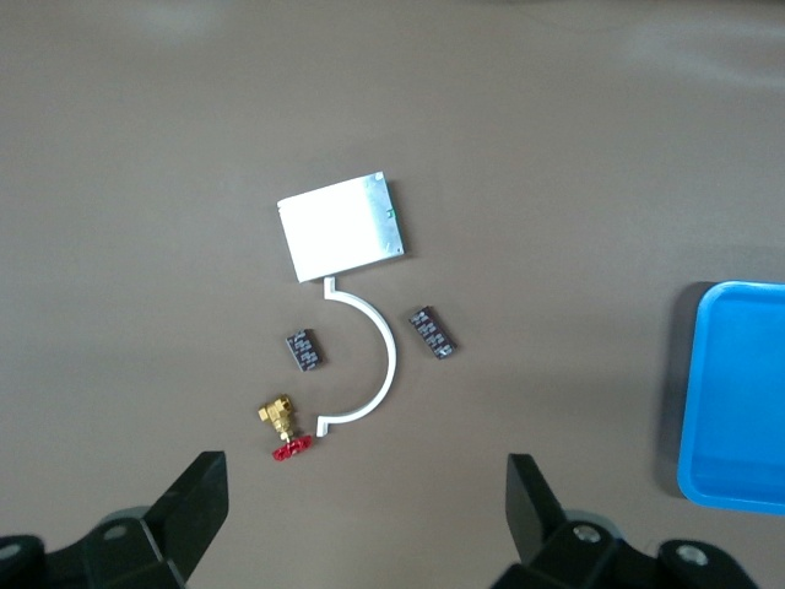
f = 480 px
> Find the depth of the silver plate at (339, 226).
~55.6 centimetres
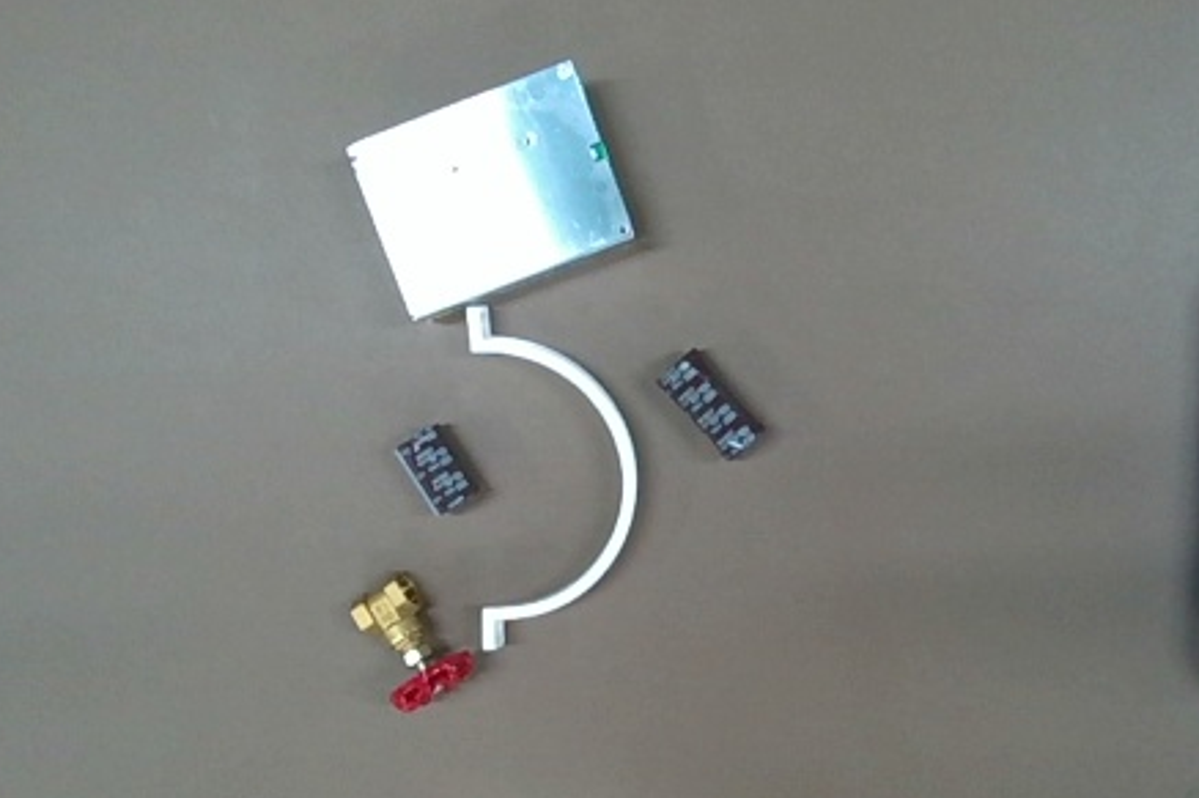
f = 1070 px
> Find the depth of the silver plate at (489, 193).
~56.9 centimetres
